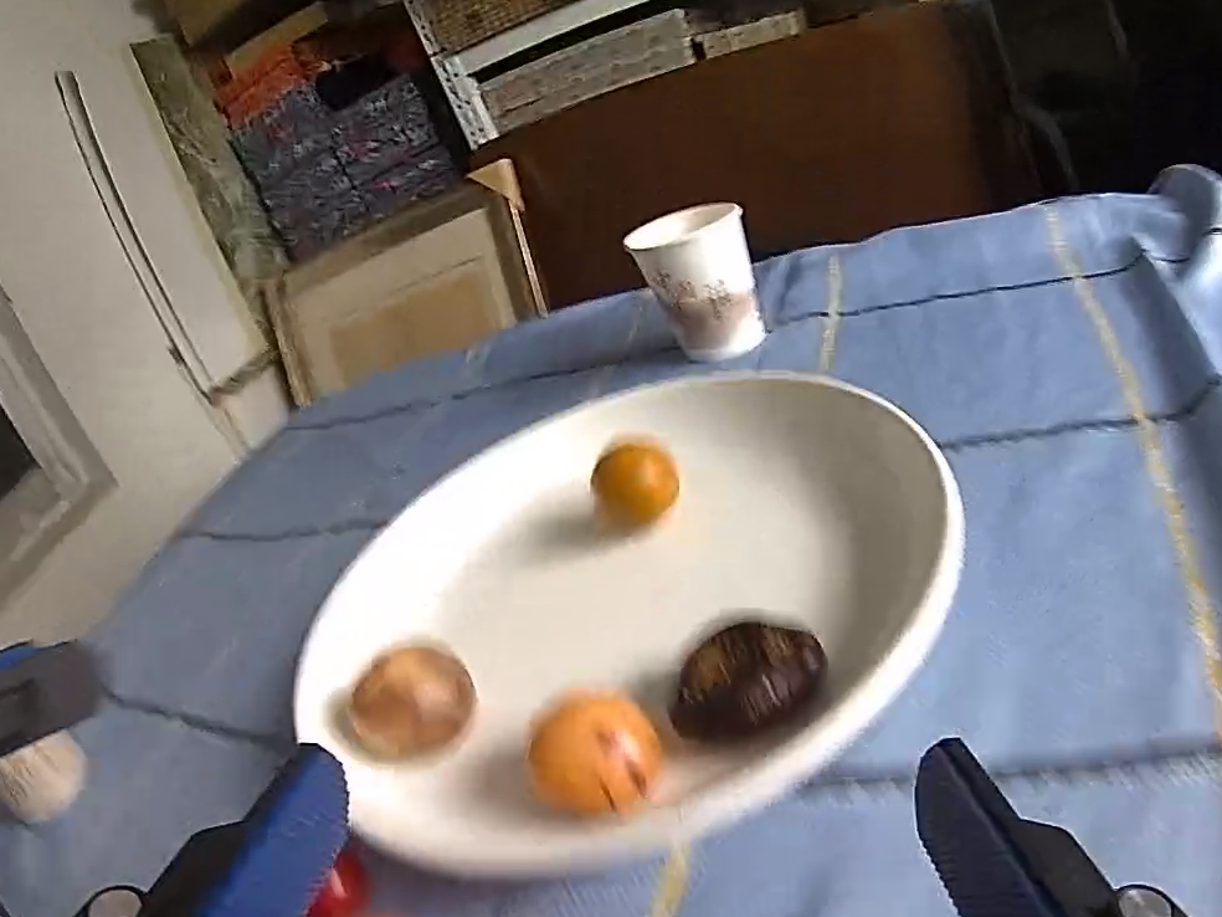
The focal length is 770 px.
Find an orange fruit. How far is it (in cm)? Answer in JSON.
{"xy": [633, 480], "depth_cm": 32.1}
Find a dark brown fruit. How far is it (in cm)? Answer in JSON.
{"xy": [749, 679], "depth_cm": 21.4}
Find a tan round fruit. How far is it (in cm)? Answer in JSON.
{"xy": [410, 697], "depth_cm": 25.0}
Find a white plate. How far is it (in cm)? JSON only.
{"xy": [892, 465], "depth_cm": 27.4}
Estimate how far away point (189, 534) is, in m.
0.576
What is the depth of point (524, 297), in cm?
133.3
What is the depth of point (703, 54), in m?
1.119
